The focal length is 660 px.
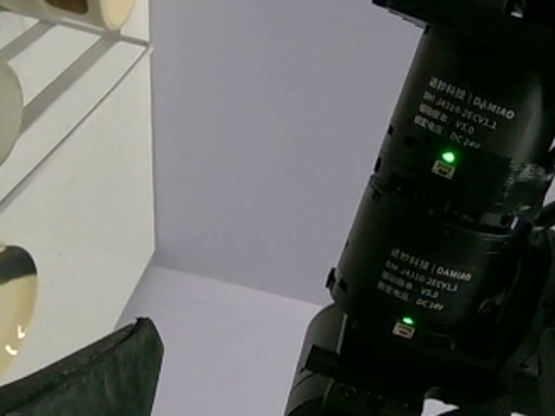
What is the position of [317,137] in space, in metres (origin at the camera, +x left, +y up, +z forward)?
(-0.061, 0.103, 0.992)

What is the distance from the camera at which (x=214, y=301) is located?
4.043 ft

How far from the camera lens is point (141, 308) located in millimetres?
1205

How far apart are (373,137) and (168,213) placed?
0.404 metres

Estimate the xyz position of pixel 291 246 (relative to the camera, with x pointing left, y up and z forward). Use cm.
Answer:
(-2.7, -6.6, 115.2)

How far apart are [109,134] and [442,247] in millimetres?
739

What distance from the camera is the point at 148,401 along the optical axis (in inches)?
5.73

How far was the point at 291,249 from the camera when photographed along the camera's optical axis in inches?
45.61

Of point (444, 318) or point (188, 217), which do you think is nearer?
point (444, 318)

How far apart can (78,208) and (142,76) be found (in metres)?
0.223

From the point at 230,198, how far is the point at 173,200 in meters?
0.105

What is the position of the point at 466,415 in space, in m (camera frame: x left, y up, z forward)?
(-0.075, -0.083, 0.254)

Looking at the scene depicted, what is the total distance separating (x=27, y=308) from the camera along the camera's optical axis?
732 mm

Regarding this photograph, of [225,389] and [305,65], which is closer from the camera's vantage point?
[305,65]

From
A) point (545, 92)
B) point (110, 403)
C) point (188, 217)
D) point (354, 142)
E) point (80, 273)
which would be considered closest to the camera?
point (110, 403)

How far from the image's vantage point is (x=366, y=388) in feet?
0.815

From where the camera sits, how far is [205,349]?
115.6 centimetres

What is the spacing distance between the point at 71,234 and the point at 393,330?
0.692 meters

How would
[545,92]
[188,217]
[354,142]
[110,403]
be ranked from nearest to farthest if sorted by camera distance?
[110,403]
[545,92]
[354,142]
[188,217]

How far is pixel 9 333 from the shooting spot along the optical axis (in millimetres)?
721

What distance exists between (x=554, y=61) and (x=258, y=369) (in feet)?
3.272

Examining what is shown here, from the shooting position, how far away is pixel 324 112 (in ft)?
3.153

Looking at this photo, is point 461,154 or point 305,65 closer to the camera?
point 461,154
